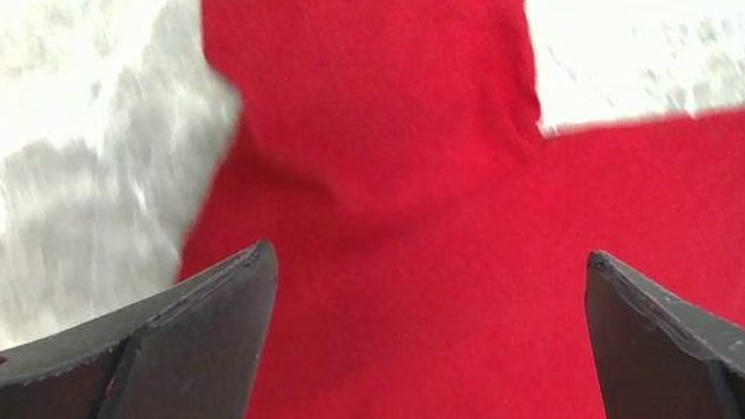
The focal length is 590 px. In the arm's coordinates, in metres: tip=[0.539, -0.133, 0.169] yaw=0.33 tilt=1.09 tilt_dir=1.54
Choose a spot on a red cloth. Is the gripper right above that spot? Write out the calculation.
Red cloth: at (429, 413)
Going straight down, the gripper lands at: (260, 254)
Error right in the image: about 0.094 m
Error up in the image: about -0.084 m
Image right, in the arm's axes = (cos(yaw), sin(yaw)) = (cos(0.33), sin(0.33)) = (0.946, 0.324)
Image up, in the arm's axes = (-sin(yaw), cos(yaw)) = (-0.324, 0.946)
Move = error right * image right + error up * image up = 0.094 * (0.946, 0.324) + (-0.084) * (-0.324, 0.946) = (0.116, -0.049) m
Goal = tip + move = (0.539, -0.133) + (0.116, -0.049) = (0.655, -0.182) m
Distance to move = sqrt(0.116^2 + (-0.049)^2) = 0.126 m
Lined up (within 0.02 m)? 0.126 >= 0.02, so no
